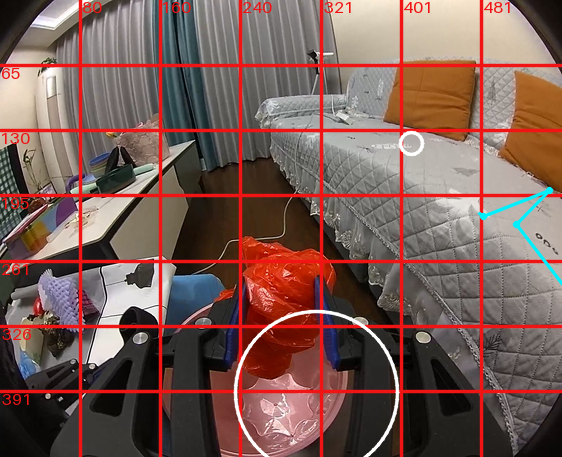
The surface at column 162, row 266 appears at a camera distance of 0.311 m.
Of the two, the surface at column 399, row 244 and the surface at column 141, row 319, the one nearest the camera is the surface at column 141, row 319.
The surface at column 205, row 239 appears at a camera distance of 0.980 m.
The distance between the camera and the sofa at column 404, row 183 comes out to 0.316 m.
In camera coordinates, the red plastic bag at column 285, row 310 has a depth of 0.111 m.
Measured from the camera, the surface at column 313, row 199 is 0.742 m away.
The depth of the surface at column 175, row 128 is 1.713 m.
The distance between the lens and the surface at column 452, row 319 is 0.221 m.
